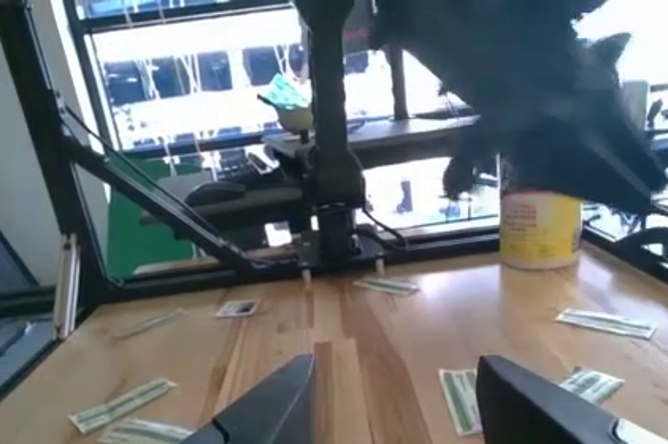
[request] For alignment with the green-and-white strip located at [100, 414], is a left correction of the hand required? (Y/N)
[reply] Y.
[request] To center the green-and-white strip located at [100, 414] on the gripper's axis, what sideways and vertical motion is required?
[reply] It's 0.24m to the left and 0.22m down in the gripper's frame.
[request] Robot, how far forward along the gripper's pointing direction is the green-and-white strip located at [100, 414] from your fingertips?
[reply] That'd be 0.30m.
